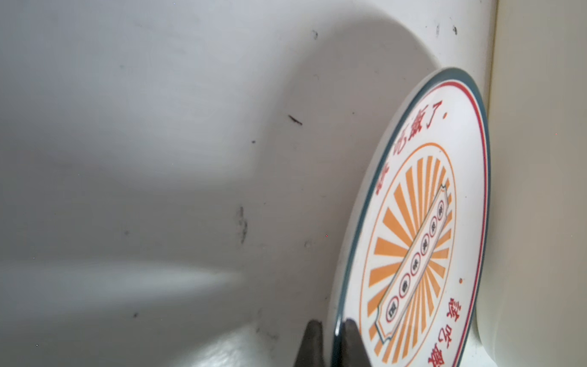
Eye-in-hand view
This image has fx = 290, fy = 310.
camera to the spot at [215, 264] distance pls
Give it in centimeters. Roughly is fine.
10
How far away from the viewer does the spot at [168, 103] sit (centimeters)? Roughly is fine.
8
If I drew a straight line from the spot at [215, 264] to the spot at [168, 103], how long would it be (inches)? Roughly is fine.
2
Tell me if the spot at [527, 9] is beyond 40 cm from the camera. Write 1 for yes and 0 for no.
0
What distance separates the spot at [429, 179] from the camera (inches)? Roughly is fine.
6
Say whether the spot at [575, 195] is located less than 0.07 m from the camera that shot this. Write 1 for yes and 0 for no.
0
